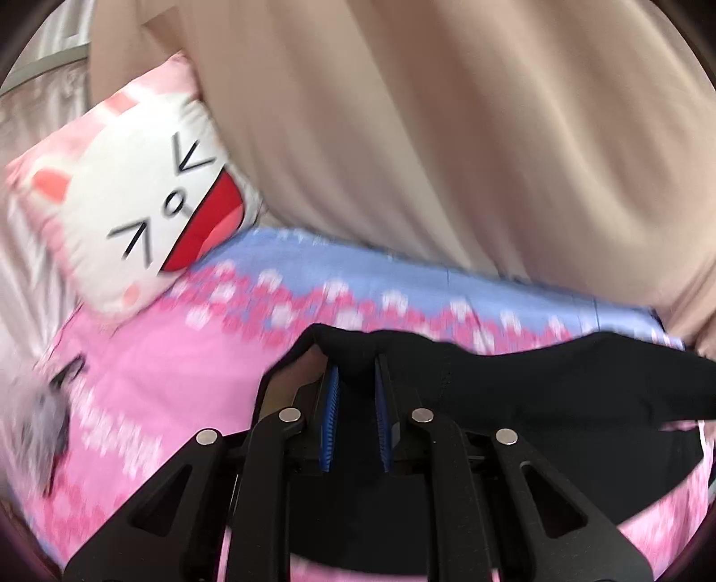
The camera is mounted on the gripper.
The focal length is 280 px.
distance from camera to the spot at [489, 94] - 19 cm
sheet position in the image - [148, 358]
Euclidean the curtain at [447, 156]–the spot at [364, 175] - 11 cm
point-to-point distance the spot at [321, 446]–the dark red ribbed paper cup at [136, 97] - not in frame
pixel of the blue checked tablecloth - not in the image
